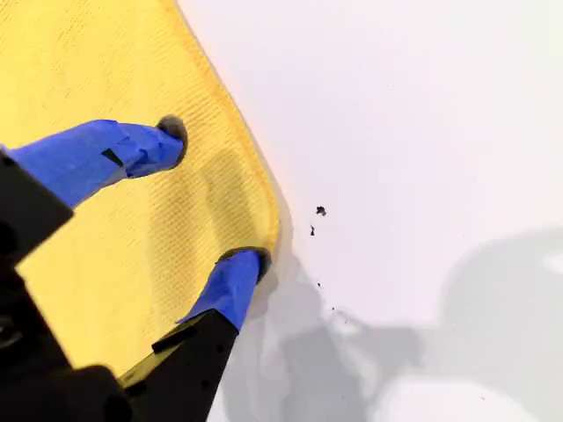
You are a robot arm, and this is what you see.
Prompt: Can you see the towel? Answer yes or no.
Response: Yes.

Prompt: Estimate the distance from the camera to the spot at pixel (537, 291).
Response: 0.108 m.

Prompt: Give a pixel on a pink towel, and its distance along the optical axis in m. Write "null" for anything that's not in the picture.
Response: null

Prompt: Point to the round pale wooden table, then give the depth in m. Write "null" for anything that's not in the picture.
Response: null

